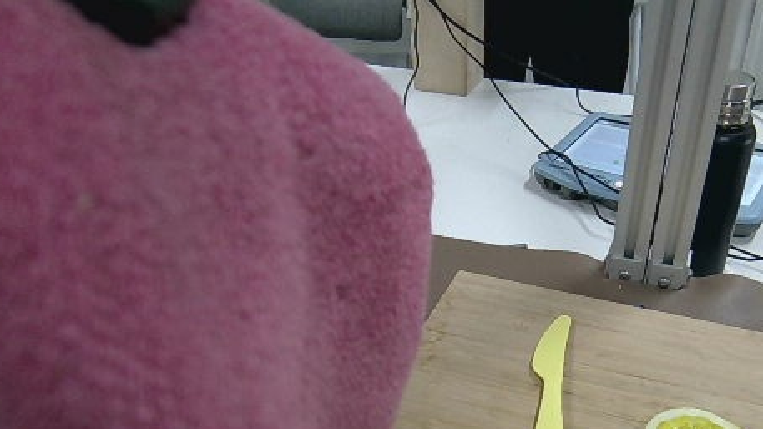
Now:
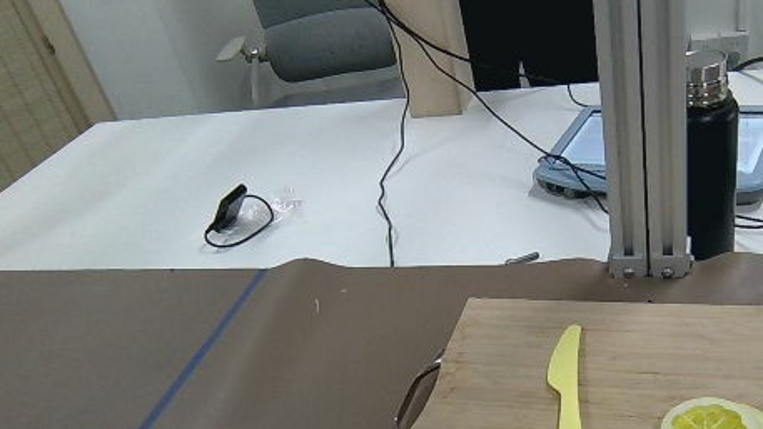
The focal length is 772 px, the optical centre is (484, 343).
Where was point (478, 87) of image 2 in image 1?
[486, 73]
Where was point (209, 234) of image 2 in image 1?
hidden
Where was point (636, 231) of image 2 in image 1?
[641, 234]
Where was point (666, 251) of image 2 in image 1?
[667, 260]
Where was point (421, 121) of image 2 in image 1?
[424, 94]
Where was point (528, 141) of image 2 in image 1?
[533, 133]
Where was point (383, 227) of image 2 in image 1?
hidden
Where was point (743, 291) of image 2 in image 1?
[737, 313]
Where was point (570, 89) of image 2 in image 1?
[578, 94]
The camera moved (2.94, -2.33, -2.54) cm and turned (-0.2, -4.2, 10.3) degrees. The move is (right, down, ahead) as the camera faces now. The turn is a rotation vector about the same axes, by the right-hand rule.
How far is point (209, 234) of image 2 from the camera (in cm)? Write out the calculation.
Match in image 1: hidden, so can't triangulate
Depth by eye ≈ 111.4 cm
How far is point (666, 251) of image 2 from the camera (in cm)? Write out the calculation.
Match in image 1: (667, 260)
Lens distortion: small
Without the rotation = (667, 260) rotated by (0.2, 4.2, -10.3) degrees = (709, 218)
Parallax in x = 709 − 666 = 43 px
Pixels from centre = 709 − 484 = 225 px
Depth = (focal length × move right − pixels from centre × move ahead) / parallax = (772 × 2.94 − 225 × (-2.54)) / 43 = (2269.68 − (-571.5)) / 43 = 2841.18 / 43 = 66.1 cm
